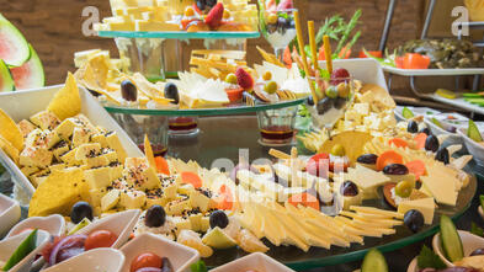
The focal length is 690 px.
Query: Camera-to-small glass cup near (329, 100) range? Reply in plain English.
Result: Measured from the camera, the small glass cup near (329, 100) is 787 mm away.
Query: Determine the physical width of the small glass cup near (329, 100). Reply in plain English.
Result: In reality, the small glass cup near (329, 100) is 64 mm wide.
